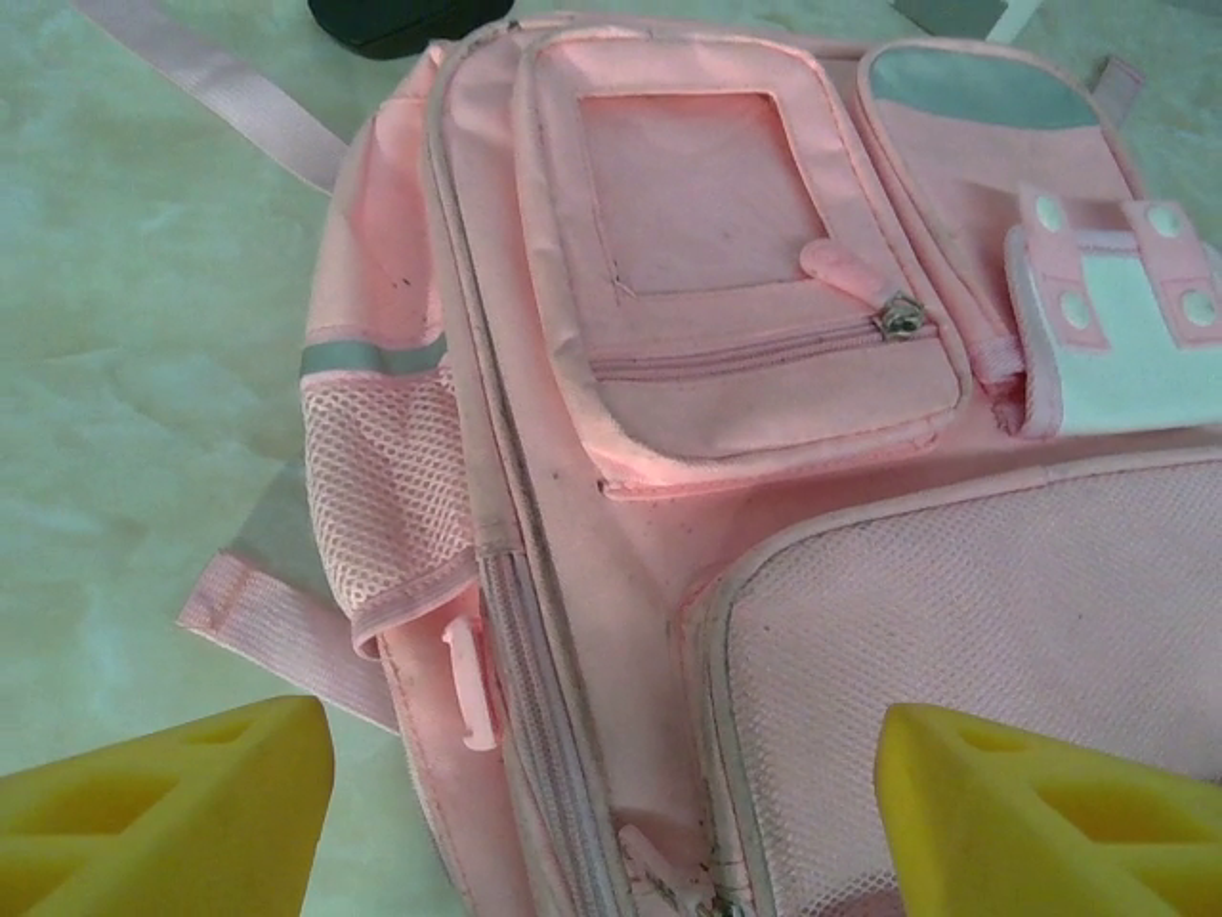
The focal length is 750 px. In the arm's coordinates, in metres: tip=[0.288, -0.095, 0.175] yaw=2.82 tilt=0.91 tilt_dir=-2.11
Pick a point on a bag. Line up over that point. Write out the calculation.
Bag: at (760, 392)
Where the gripper would land: (464, 779)
Offset right in the image: about 0.060 m
Offset up in the image: about 0.094 m
Image right, in the arm's axes = (cos(yaw), sin(yaw)) = (cos(2.82), sin(2.82)) = (-0.949, 0.316)
Image up, in the arm's axes = (-sin(yaw), cos(yaw)) = (-0.316, -0.949)
Move = offset right * image right + offset up * image up = 0.060 * (-0.949, 0.316) + 0.094 * (-0.316, -0.949) = (-0.087, -0.070) m
Goal = tip + move = (0.288, -0.095) + (-0.087, -0.070) = (0.201, -0.165) m
Distance to move = sqrt((-0.087)^2 + (-0.070)^2) = 0.112 m
Lined up before the move (within 0.02 m)? 0.112 >= 0.02, so no
